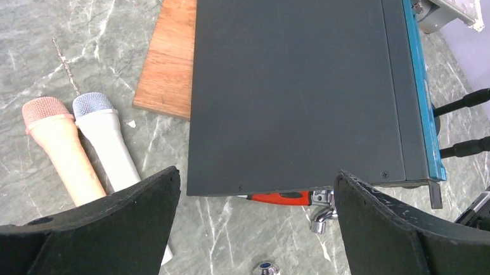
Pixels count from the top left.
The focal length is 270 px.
In the gripper's forward direction, the gap from the tips to the white microphone near column 96, row 114 measures 149 millimetres.
